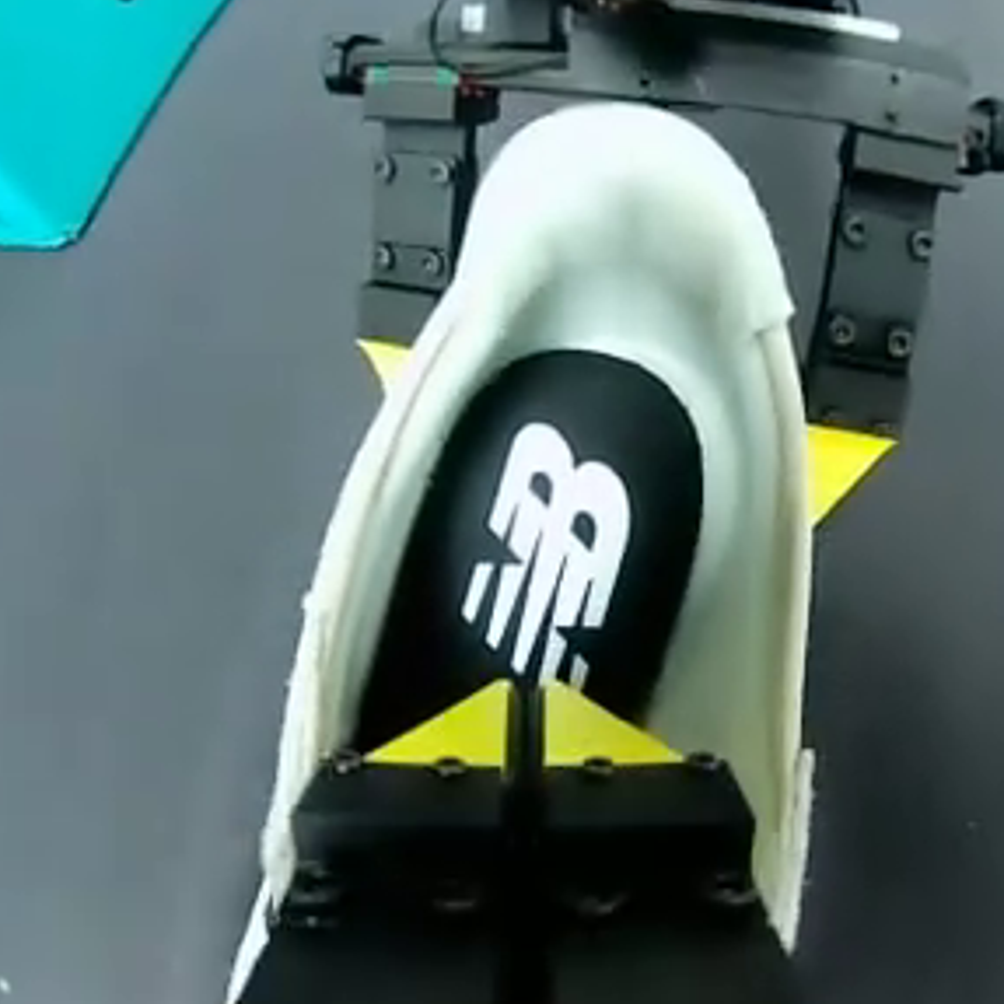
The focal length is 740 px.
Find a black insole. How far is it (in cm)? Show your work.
Location: (557, 526)
Edges: (412, 532), (678, 605)
Size in pixels = sqrt((678 - 412)^2 + (605 - 532)^2) = 276 px
True size: about 5.1 cm
Depth = focal length * true size / size in pixels = 740 * 5.1 / 276 = 13.7 cm
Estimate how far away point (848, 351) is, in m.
0.138
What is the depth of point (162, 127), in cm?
27.8
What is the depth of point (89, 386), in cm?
23.3
